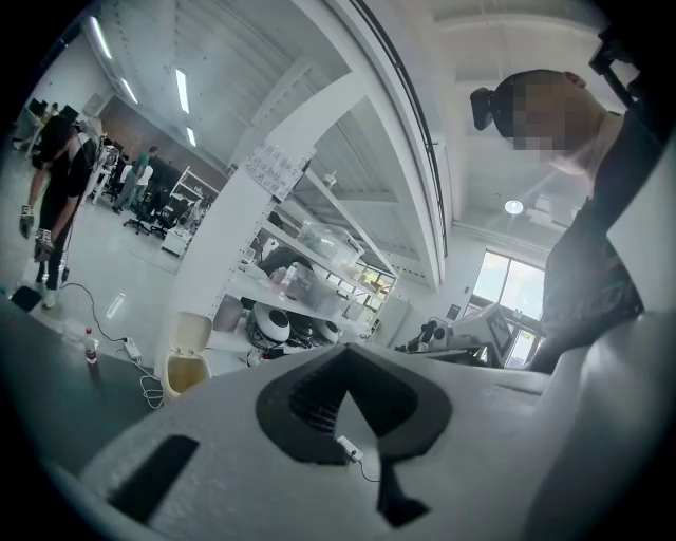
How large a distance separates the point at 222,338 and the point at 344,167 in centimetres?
260.8

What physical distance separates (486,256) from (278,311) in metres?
5.836

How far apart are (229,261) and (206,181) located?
478.9cm

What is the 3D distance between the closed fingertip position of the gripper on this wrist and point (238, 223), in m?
0.819

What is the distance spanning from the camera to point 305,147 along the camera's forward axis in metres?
0.772

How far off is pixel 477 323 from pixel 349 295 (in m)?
1.336

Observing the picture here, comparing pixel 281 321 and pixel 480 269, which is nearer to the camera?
pixel 281 321

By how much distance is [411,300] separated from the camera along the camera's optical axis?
433.2 centimetres

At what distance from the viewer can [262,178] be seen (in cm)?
68.6

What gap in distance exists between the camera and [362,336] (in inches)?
75.04

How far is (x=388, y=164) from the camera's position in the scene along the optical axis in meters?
1.494

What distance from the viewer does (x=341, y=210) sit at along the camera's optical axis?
1.230 metres

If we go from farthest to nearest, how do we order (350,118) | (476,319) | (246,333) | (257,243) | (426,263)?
(257,243)
(426,263)
(350,118)
(246,333)
(476,319)

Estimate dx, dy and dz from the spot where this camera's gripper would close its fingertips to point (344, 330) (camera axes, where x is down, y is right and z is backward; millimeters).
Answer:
(763, 22, -1849)

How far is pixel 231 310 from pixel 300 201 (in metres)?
1.190

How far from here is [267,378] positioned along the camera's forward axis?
0.213ft

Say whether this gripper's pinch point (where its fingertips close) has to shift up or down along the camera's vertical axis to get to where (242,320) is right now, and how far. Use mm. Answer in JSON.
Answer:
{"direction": "down", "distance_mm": 417}

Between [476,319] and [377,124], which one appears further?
[377,124]

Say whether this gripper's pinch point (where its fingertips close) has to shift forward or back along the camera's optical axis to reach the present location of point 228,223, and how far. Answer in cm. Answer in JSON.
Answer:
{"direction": "forward", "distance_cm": 54.6}

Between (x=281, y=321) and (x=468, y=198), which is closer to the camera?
(x=281, y=321)

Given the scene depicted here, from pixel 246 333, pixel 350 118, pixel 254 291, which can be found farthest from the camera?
pixel 350 118

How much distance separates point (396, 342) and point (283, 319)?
3.790 m

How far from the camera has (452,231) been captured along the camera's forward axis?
4619mm

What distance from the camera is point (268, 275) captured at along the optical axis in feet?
5.282

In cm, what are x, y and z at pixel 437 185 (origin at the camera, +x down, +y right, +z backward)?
(-160.9, 188.5, -268.9)

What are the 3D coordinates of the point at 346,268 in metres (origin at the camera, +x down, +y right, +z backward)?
(0.022, 0.042, -1.499)

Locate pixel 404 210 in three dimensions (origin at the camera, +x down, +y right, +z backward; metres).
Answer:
(-0.786, 0.865, -2.099)
